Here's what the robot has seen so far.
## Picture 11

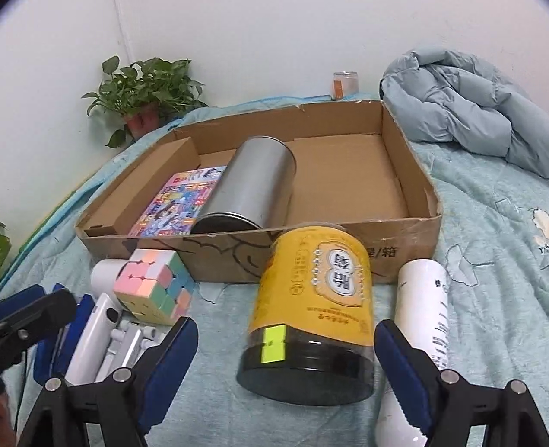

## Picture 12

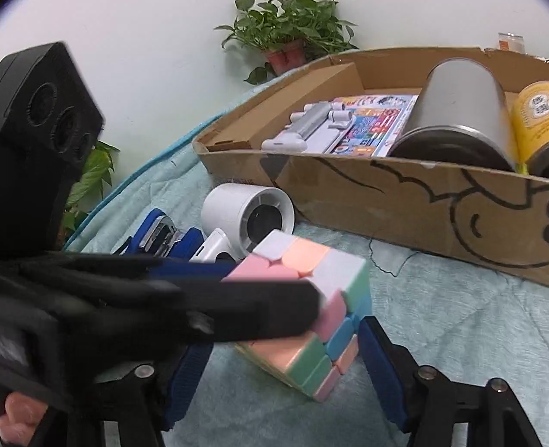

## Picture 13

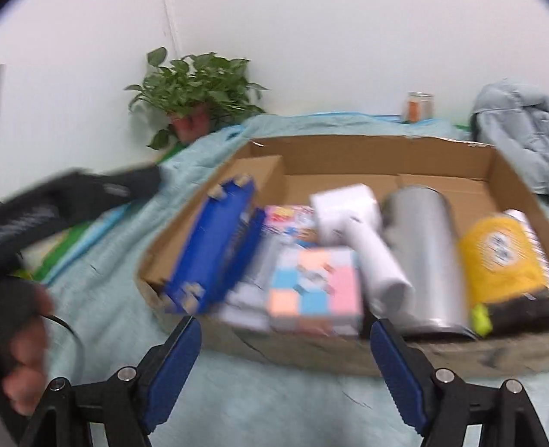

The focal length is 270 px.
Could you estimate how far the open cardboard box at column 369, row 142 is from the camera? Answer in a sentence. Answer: The scene depth at the open cardboard box at column 369, row 142 is 43.8 cm.
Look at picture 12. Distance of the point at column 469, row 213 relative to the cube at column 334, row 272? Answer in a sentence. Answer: The real-world distance between the cube at column 334, row 272 and the point at column 469, row 213 is approximately 7.8 cm.
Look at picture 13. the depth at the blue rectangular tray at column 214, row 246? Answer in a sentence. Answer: The estimated depth of the blue rectangular tray at column 214, row 246 from the camera is 23.3 cm.
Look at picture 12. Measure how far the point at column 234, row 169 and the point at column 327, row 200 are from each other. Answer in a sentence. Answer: The point at column 234, row 169 and the point at column 327, row 200 sit about 9.2 cm from each other.
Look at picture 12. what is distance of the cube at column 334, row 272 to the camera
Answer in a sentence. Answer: The distance between the lens and the cube at column 334, row 272 is 10.4 cm.
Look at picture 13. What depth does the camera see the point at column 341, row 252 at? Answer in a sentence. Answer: The point at column 341, row 252 appears at a camera distance of 18.8 cm.
